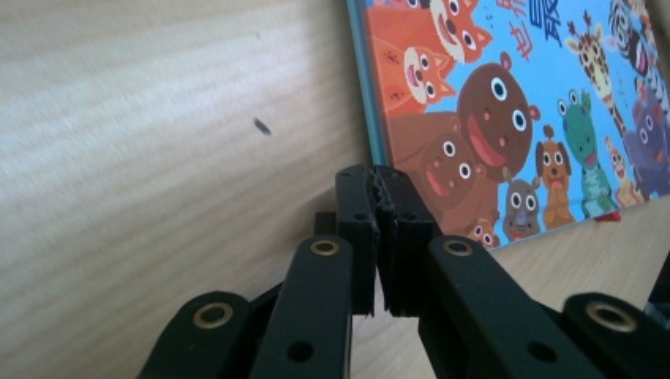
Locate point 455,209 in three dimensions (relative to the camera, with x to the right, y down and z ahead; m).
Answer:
(0.045, 0.007, 0.126)

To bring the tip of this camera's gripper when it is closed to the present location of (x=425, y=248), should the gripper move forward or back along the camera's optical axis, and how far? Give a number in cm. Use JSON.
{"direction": "back", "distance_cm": 3.6}

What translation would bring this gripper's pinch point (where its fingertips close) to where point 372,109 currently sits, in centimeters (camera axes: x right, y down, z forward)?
(0.2, -2.8, 0.1)

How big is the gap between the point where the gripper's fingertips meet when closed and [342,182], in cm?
1.3

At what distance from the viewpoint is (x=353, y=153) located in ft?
0.381

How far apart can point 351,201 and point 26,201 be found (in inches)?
2.85

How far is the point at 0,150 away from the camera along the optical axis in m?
0.073

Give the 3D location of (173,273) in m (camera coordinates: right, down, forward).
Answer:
(-0.041, 0.021, 0.087)

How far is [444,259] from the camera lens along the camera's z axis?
6.8 cm

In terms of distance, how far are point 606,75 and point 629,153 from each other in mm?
53

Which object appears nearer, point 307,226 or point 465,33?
point 307,226

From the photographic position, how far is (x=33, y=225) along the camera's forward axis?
0.074 m

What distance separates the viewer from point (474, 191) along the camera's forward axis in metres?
0.135

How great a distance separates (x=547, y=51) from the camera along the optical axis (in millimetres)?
179

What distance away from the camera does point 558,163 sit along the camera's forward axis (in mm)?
175

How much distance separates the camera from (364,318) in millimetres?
113

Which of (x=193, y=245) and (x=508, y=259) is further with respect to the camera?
(x=508, y=259)

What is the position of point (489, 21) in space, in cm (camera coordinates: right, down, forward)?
(7.0, -7.7, 15.5)

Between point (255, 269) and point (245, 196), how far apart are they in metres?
0.021

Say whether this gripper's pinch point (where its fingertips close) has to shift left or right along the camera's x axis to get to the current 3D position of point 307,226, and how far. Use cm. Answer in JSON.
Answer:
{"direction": "left", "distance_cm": 1.8}

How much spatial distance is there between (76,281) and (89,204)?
1.8 cm

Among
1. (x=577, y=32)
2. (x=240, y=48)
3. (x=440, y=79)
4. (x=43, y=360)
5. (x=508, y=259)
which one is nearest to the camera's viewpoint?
(x=43, y=360)

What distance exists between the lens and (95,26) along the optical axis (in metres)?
0.086

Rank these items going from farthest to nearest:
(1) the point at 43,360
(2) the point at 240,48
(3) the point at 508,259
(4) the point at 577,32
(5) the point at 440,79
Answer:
(4) the point at 577,32 > (3) the point at 508,259 > (5) the point at 440,79 > (2) the point at 240,48 > (1) the point at 43,360

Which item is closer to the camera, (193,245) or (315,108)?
(193,245)

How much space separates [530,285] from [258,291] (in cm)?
13.3

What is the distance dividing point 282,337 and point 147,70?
3.10 inches
